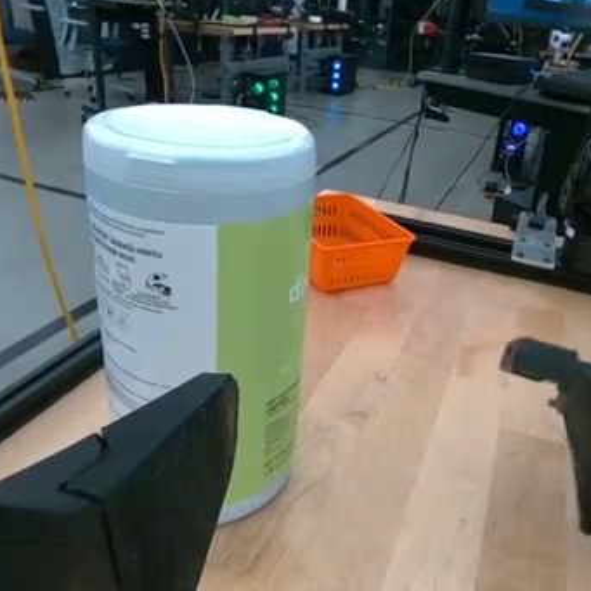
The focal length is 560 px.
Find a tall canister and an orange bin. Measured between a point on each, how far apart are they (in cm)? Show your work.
Tall canister: pixel (200, 168), depth: about 22.4 cm
Orange bin: pixel (342, 227), depth: about 70.4 cm
Difference in the image plane: about 5.6 cm
Depth difference = 70.4 - 22.4 = 48.0 cm
Straight-line distance = sqrt(difference in the image plane^2 + depth difference^2) = sqrt(5.6^2 + 48.0^2) = 48.3 cm
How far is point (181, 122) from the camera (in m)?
0.257
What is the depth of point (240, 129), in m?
0.259
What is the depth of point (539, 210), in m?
0.753
